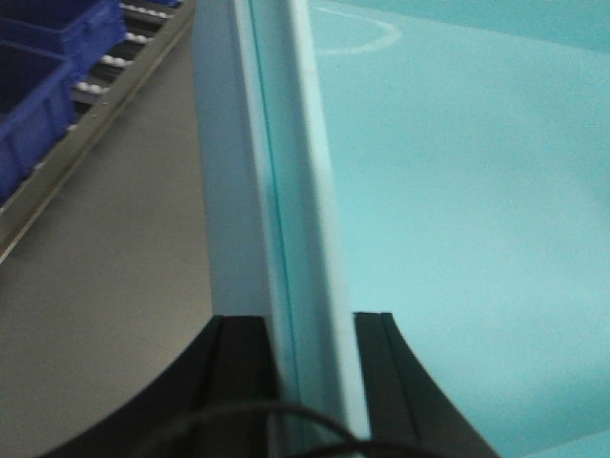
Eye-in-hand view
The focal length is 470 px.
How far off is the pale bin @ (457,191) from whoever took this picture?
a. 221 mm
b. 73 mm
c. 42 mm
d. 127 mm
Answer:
a.
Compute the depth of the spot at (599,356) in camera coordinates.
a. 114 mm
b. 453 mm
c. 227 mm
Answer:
c.
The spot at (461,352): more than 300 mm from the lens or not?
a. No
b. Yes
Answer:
a.
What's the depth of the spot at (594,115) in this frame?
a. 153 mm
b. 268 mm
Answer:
b.
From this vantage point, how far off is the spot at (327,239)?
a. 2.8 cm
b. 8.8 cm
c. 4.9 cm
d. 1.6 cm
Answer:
b.
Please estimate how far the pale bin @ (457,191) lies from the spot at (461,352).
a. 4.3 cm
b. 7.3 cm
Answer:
b.
